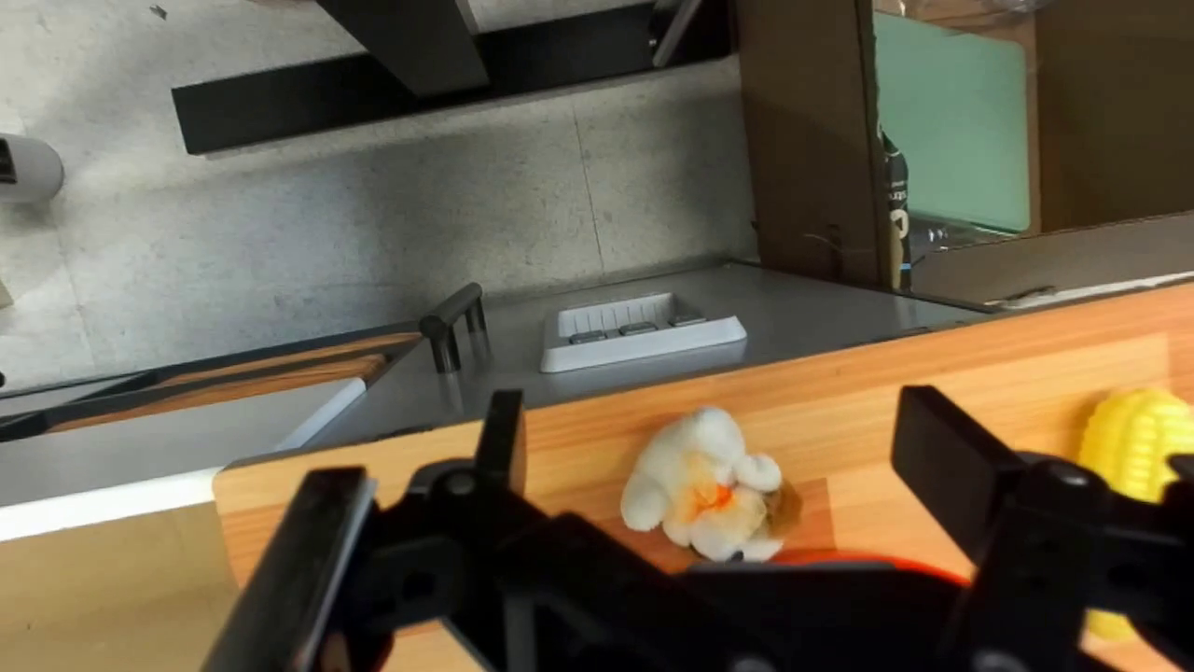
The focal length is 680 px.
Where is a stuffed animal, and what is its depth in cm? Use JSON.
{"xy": [687, 472], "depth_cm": 21.3}
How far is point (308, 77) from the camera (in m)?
0.74
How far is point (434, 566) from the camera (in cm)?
11.2
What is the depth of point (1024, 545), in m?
0.09
